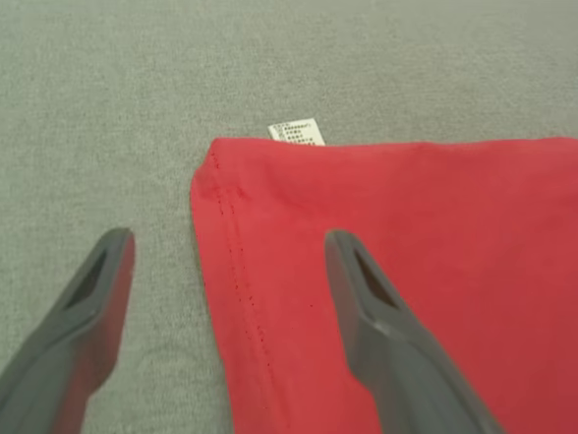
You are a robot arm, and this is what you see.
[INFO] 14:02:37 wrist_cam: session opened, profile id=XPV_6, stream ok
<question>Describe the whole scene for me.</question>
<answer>A piece of red fabric with a stitched edge lies on a plain grey-green textured surface, with a small white printed tag poking out from its top edge. Two dark grey gripper fingers, out of focus, reach in from the bottom of the frame.</answer>
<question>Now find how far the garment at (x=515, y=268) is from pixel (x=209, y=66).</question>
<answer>18.5 cm</answer>
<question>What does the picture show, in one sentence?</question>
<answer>A gripper is positioned over a red cloth item with a white tag, lying on a grey-green surface.</answer>
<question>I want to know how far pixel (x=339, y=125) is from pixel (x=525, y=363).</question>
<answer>13.8 cm</answer>
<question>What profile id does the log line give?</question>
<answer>XPV_6</answer>
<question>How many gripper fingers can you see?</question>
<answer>Two</answer>
